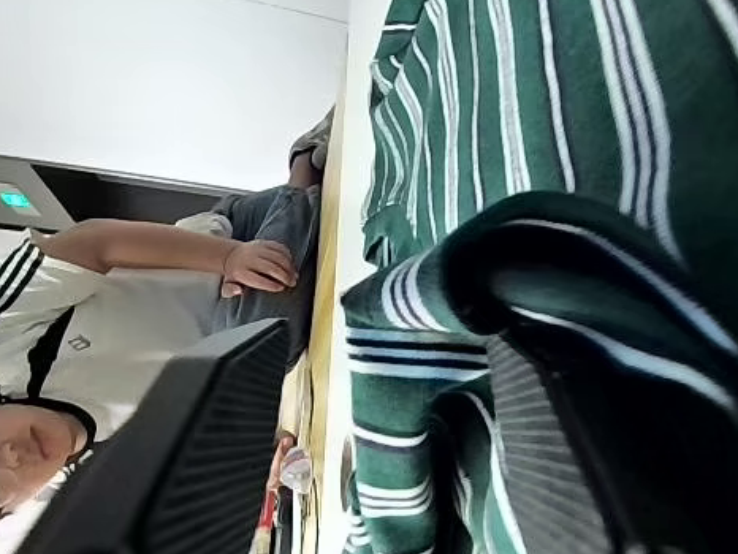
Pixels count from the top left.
Operator: Say which is nearer to the lens: the point at (x=418, y=73) or the point at (x=132, y=371).
Robot: The point at (x=418, y=73)
Operator: does the point at (x=467, y=189) sit closer to the lens than the point at (x=537, y=40) does
Robot: No
Operator: Camera-to-point at (x=32, y=244) range? Give it in inches.
Robot: 34.0 inches
Operator: Say how far the point at (x=467, y=189) is from the point at (x=32, y=244). Give it in inches.
Robot: 36.4 inches
